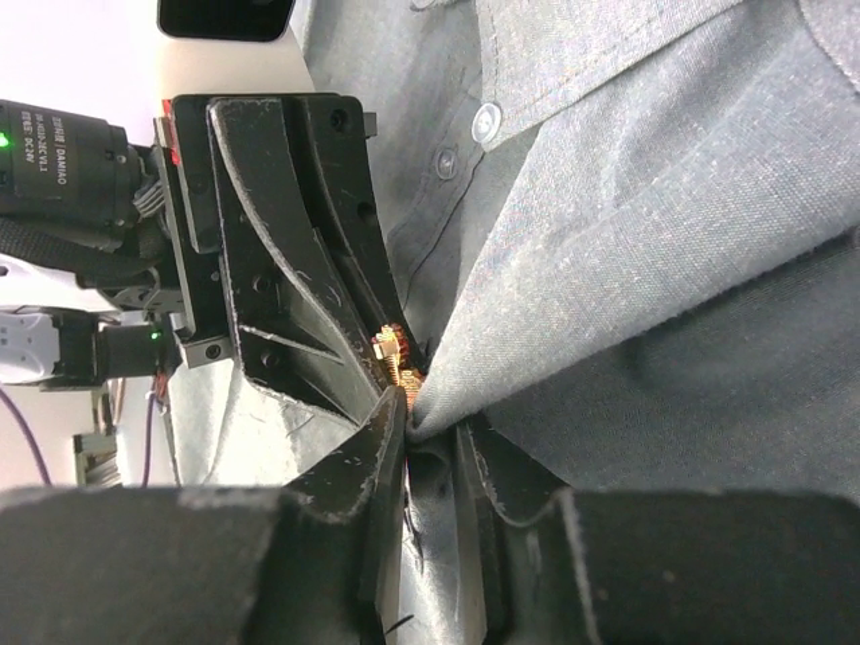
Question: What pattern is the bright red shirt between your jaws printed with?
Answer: The garment between your jaws is plain grey, not bright red, and has no printed pattern.

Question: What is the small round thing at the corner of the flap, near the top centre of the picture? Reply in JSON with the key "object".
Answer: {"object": "button"}

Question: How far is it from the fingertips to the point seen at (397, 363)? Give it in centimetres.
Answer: Close to 1.4 cm.

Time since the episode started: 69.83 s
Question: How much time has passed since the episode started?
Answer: 69.83 seconds

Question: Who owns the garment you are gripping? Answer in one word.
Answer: Unknown

